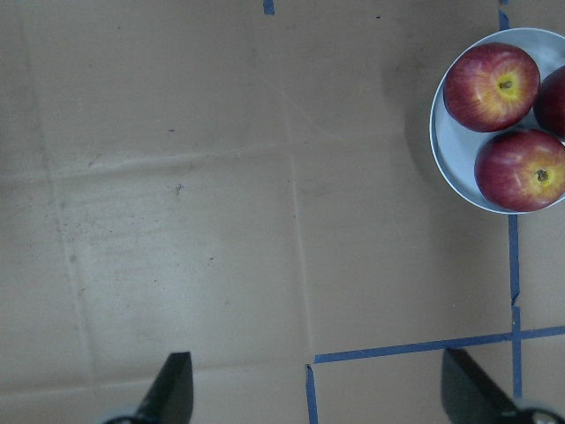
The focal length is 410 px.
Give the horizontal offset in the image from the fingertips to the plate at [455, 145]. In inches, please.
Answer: right: 6.4 in
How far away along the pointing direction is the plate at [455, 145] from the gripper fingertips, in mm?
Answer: 274 mm
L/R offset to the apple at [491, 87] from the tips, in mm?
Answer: right: 164 mm
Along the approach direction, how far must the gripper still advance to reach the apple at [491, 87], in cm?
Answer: 20.9 cm
